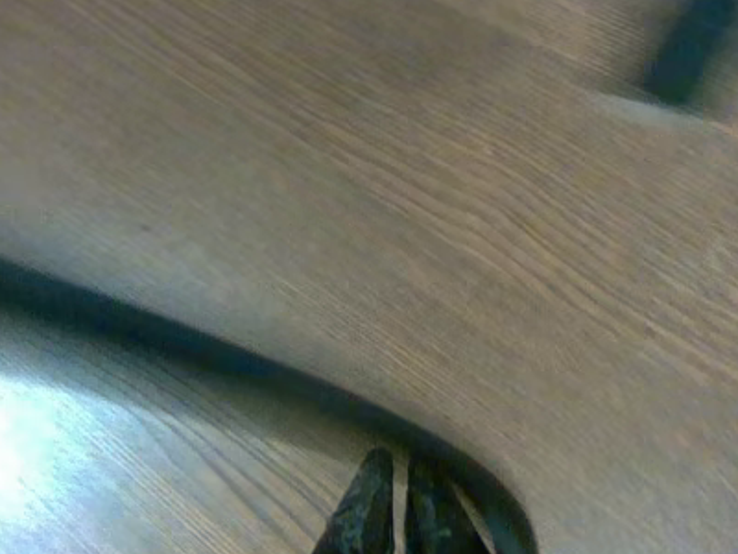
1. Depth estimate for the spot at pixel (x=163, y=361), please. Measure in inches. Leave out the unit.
12.7
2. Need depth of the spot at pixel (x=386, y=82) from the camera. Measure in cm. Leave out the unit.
31.2
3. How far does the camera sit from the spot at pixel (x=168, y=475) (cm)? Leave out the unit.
31.3
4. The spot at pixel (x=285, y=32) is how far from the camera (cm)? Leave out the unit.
33.4
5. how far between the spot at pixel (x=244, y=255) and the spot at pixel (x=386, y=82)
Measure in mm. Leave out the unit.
118
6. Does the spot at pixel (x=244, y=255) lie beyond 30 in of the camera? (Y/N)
N
